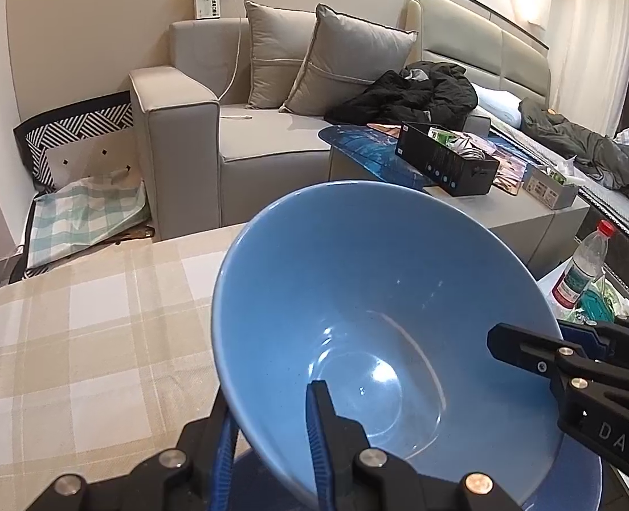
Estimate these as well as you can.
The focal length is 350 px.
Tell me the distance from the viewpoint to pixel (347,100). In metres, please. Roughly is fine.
Somewhere near 1.23 metres.

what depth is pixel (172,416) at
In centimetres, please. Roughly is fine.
Maybe 27 centimetres.

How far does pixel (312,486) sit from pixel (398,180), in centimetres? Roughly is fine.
Straight line: 59 centimetres.

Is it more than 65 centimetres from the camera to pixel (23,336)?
No

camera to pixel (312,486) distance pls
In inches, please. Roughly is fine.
Approximately 3 inches.

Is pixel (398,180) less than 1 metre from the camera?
Yes

